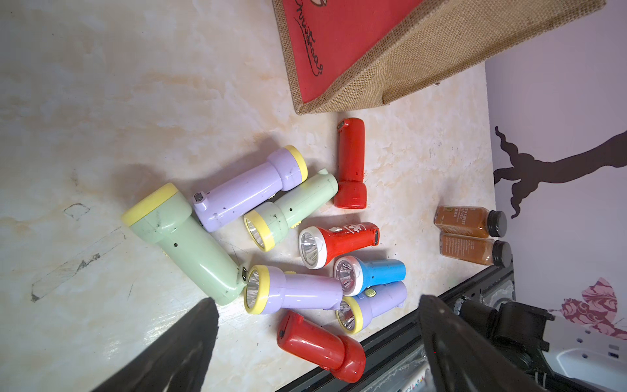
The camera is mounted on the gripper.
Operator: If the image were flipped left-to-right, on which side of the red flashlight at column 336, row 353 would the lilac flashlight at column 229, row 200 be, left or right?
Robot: right
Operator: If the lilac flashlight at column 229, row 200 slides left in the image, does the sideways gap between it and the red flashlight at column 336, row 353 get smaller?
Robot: no
